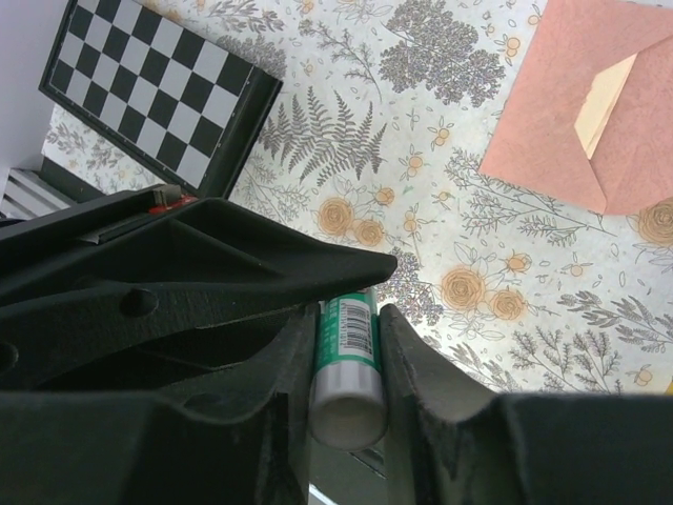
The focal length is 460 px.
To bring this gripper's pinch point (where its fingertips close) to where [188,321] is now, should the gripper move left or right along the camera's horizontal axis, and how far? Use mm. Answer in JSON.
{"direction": "left", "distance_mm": 46}

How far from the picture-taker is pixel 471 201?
0.414m

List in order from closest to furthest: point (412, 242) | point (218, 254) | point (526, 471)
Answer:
point (526, 471)
point (218, 254)
point (412, 242)

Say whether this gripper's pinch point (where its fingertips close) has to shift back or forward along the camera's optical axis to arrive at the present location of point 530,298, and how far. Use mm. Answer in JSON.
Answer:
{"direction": "forward", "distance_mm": 245}

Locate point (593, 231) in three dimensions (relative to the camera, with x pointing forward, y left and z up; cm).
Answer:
(37.3, -21.6, 1.7)

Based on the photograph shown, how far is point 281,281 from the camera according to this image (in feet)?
0.480

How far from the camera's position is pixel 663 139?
0.347 meters

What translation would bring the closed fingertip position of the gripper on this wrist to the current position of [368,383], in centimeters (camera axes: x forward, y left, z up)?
(-4.2, -0.3, -1.1)

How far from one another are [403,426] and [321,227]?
1.326 ft

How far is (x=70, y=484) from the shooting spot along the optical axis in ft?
0.099

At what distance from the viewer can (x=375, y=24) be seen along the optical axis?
450mm

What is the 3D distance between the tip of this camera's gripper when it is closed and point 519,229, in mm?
297

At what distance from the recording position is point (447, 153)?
423mm

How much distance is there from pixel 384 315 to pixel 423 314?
0.315 metres

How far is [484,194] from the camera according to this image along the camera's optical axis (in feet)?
1.344

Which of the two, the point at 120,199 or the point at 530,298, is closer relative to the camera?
the point at 120,199

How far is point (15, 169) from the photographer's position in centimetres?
69.5

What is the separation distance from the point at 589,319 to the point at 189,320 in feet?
1.165

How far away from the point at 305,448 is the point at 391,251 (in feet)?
1.146

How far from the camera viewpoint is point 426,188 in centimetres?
43.2

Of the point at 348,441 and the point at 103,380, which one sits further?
the point at 103,380

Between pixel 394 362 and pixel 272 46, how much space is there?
48.0 centimetres

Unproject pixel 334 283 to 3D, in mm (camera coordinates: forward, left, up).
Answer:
(145, 0, -10)

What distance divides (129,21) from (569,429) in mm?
634

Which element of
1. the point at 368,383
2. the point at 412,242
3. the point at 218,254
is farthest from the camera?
the point at 412,242

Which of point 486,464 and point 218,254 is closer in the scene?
point 486,464

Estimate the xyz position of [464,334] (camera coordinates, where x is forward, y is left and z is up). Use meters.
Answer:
(0.419, -0.119, -0.076)
